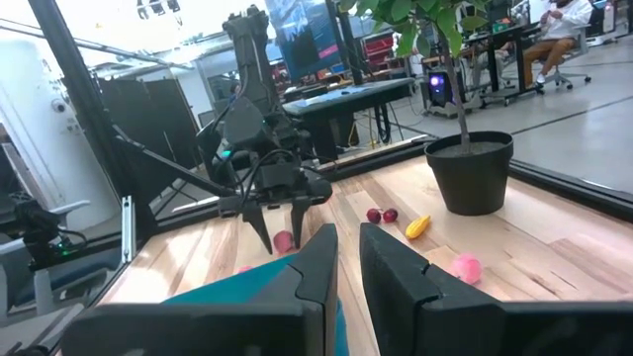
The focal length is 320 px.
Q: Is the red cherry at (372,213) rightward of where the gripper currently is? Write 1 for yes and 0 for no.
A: 1
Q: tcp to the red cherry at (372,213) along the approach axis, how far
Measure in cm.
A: around 37.7 cm
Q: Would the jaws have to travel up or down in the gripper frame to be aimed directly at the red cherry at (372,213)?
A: down
